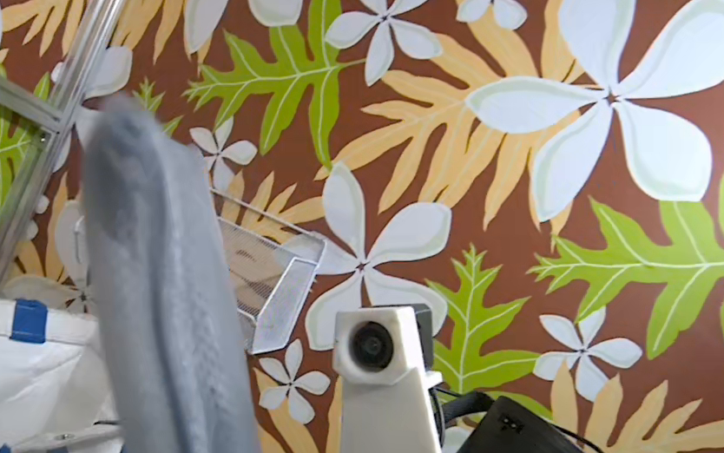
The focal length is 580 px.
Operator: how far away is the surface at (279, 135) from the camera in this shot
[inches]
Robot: It's 31.2in away.
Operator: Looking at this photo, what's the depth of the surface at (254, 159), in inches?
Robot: 31.2in, roughly.
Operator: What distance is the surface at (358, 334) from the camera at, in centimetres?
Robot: Estimated at 26.5cm.
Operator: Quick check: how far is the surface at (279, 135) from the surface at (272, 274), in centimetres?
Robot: It's about 17.1cm.
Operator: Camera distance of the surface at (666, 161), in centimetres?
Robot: 71.8cm from the camera.
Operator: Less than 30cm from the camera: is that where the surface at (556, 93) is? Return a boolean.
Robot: false
